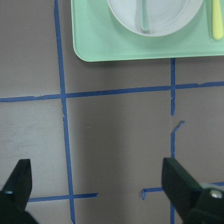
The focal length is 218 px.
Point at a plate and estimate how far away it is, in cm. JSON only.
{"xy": [170, 14], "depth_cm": 44.8}
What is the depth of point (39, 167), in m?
0.497
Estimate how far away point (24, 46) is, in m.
0.456
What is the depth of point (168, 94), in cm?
47.8
